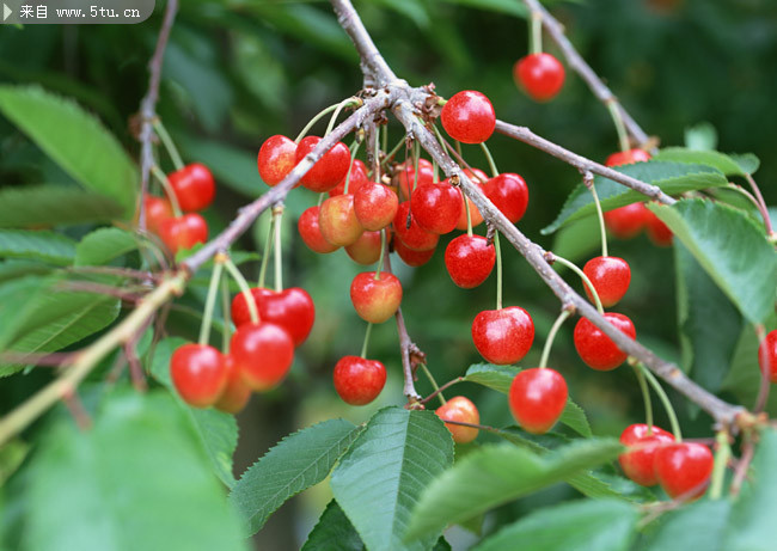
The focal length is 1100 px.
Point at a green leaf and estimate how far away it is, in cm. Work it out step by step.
Pixel: (502, 479)
Endpoints: (414, 510), (617, 441)
Apparent size = √((617 - 414)² + (510 - 441)²) = 214 px
Actual size ≈ 5.9 cm
Depth = focal length × actual size / apparent size = 1100 × 5.9 / 214 = 30.3 cm
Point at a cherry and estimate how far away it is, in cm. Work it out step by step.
Pixel: (262, 354)
Endpoints: (255, 324), (270, 387)
Apparent size = √((270 - 255)² + (387 - 324)²) = 65 px
Actual size ≈ 1.9 cm
Depth = focal length × actual size / apparent size = 1100 × 1.9 / 65 = 32.2 cm
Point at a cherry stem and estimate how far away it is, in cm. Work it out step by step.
Pixel: (552, 336)
Endpoints: (539, 366), (566, 308)
Apparent size = √((566 - 539)² + (366 - 308)²) = 64 px
Actual size ≈ 2.0 cm
Depth = focal length × actual size / apparent size = 1100 × 2.0 / 64 = 34.4 cm
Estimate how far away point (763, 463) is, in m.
0.30
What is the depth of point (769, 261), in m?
0.34
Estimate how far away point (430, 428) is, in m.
0.39
